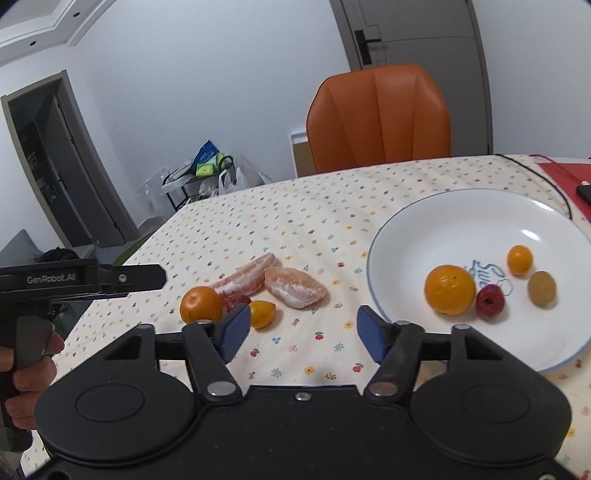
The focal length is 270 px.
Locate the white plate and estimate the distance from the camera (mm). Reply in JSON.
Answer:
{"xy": [462, 218], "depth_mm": 245}

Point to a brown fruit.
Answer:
[541,288]

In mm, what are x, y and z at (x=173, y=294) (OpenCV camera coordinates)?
(-164, 64, 317)

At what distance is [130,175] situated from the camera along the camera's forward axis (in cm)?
234.0

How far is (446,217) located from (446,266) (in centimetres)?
9.2

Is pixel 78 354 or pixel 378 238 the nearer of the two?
pixel 378 238

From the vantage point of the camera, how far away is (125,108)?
188.1 cm

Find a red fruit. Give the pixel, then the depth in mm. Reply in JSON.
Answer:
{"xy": [489, 301], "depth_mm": 158}

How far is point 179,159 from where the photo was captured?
2.123m

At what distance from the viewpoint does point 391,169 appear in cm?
42.8

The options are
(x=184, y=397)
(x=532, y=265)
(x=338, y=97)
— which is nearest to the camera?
(x=184, y=397)

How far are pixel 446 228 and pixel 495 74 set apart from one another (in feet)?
5.325

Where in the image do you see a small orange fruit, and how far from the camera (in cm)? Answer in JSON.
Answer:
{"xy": [520, 259], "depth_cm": 17.6}

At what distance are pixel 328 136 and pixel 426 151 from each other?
0.329m

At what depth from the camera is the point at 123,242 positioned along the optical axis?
2624 millimetres

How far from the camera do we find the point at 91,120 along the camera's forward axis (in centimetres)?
192.4

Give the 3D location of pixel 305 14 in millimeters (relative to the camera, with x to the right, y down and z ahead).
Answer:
(11, -1434, 1281)

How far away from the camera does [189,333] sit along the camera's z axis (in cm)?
8.3

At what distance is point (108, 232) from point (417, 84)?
3.238m

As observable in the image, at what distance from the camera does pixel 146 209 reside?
2.544m

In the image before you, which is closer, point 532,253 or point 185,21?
point 532,253
